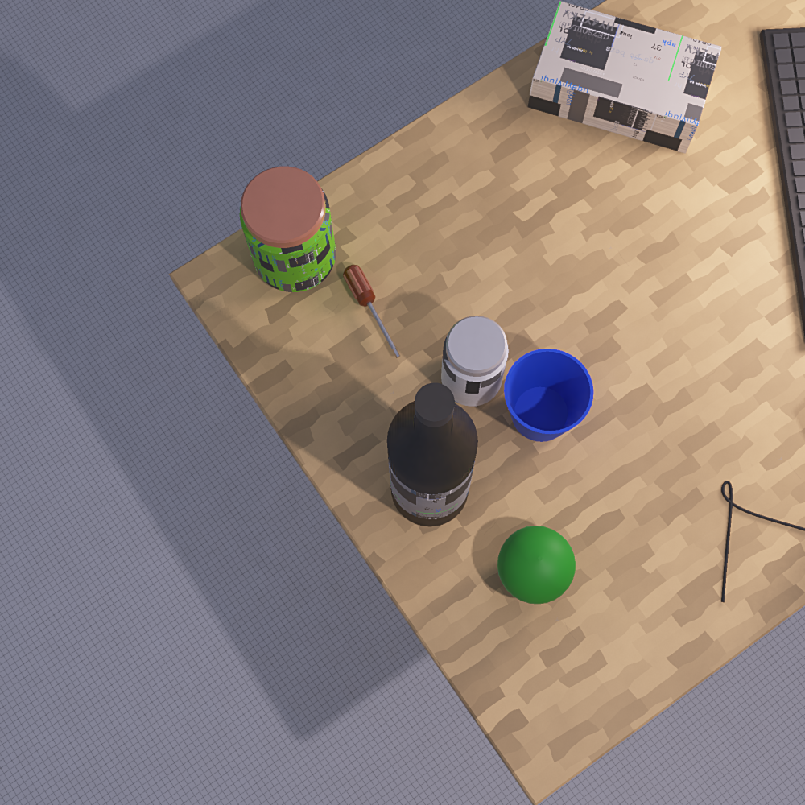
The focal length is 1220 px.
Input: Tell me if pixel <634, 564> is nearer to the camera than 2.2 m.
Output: yes
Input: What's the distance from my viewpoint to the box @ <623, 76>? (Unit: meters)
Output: Seen from the camera, the box @ <623, 76> lies at a depth of 1.25 m.
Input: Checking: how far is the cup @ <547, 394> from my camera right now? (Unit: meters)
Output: The camera sees the cup @ <547, 394> at a depth of 1.22 m.
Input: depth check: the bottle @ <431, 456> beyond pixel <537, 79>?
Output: no
